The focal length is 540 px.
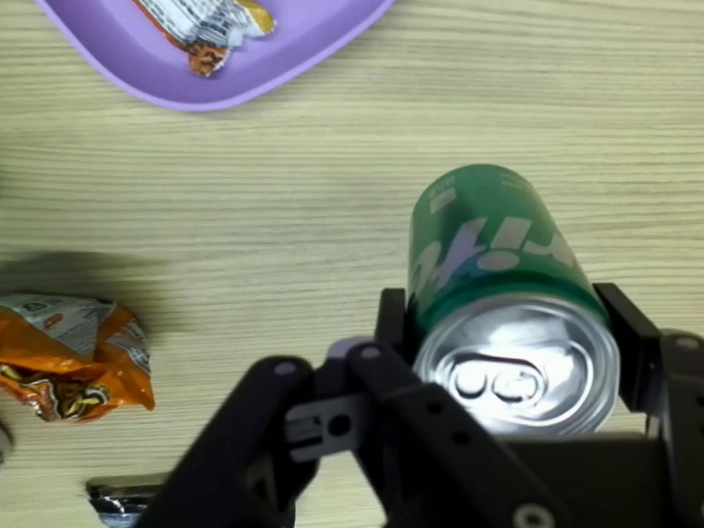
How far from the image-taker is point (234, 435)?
0.317ft

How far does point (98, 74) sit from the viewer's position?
11.82 inches

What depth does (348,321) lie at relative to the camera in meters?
0.366

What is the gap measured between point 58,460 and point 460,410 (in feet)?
1.393

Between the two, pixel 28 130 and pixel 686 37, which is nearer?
pixel 686 37

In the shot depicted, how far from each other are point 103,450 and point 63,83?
0.866 ft

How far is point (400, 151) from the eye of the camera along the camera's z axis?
0.315m

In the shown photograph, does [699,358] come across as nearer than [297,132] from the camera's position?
Yes

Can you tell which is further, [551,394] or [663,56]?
[663,56]

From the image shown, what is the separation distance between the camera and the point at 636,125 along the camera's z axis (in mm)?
304

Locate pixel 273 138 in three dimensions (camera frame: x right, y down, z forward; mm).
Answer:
(-44, -73, 313)

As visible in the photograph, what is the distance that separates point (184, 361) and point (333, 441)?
0.291 meters

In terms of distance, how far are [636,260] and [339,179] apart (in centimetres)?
20.4

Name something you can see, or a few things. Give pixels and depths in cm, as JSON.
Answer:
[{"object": "green soda can", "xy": [487, 234], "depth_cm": 15.0}]

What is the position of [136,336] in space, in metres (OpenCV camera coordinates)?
(-0.133, 0.045, 0.346)

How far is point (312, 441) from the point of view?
0.113 meters

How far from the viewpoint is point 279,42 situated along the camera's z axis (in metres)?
0.286

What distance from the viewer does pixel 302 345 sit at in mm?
375
